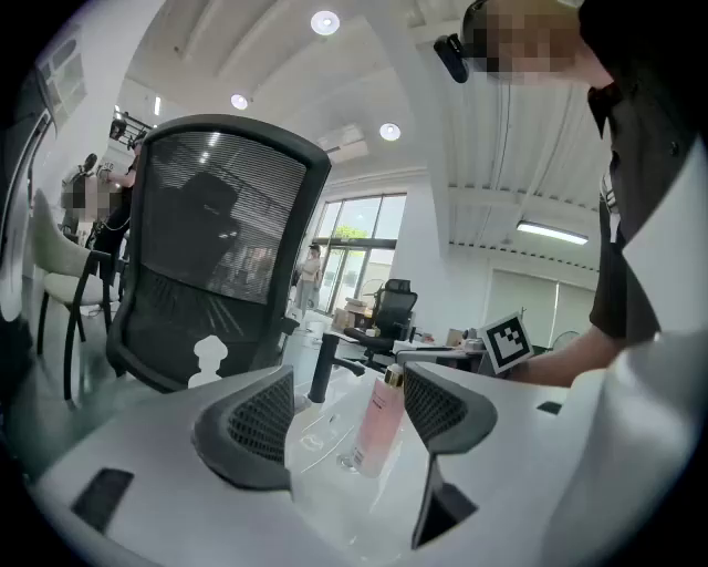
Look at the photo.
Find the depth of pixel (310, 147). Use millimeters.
235 mm or so.
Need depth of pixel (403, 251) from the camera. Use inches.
Approximately 160.8 in.
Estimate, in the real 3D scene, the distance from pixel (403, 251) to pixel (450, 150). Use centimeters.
Straight line: 279.9 cm.
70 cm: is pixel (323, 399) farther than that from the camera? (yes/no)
No.
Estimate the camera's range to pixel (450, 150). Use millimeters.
About 1374 mm from the camera.
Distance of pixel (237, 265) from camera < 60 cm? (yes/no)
Yes.
